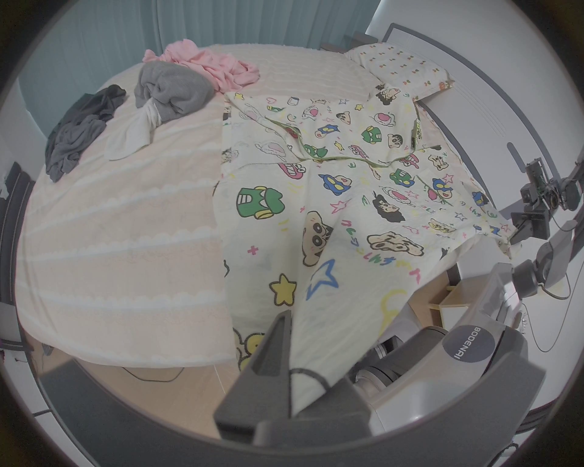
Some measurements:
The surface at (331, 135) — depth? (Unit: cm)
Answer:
27.5 centimetres
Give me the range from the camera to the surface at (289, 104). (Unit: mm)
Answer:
296 millimetres
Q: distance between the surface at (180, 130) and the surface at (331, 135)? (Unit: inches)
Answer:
11.6 inches
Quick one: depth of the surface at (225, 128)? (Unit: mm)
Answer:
237 millimetres
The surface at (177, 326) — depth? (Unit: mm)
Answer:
138 millimetres
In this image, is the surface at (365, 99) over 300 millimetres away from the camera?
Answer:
yes
